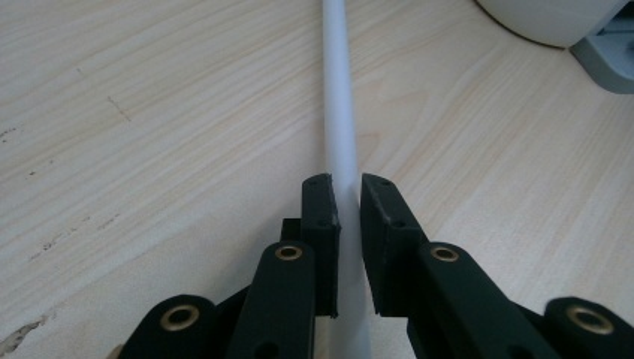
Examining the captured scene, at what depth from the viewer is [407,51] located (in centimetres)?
18.7

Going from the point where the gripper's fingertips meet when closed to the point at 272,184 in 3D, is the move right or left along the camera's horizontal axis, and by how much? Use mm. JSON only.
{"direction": "left", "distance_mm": 28}

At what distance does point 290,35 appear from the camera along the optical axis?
0.607 feet

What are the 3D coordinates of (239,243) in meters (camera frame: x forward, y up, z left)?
(0.123, -0.024, 0.029)

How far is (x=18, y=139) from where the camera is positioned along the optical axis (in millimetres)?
136

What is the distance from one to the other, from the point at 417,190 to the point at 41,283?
0.144 meters

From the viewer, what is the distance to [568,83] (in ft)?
0.608

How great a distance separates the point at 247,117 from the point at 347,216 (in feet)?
0.250

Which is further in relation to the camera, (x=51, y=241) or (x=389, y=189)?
(x=51, y=241)

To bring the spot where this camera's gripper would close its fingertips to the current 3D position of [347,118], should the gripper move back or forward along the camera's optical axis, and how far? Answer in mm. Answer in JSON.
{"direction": "forward", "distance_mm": 18}

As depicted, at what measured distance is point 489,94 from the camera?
175mm

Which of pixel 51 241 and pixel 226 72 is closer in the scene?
pixel 51 241

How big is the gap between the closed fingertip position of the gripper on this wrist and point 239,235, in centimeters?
4.3

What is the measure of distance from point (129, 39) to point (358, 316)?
17.8cm

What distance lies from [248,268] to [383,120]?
9.4 cm

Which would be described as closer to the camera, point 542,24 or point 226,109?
point 226,109

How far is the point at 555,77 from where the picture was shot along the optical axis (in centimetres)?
18.7

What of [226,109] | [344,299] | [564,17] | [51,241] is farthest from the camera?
[564,17]

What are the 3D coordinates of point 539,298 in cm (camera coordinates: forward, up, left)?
(12.2, -4.5, -8.4)

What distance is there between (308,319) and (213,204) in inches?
3.39

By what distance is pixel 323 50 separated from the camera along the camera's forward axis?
166 mm

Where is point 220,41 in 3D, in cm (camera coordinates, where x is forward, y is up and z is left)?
(17.7, 7.6, 5.3)

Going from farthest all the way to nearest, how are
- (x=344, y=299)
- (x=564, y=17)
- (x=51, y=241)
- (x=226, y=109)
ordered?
(x=564, y=17) > (x=226, y=109) > (x=51, y=241) > (x=344, y=299)

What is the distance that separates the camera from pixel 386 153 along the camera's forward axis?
0.150 meters

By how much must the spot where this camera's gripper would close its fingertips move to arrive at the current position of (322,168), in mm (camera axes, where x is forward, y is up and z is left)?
(27, 12, 7)

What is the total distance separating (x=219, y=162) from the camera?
13.9cm
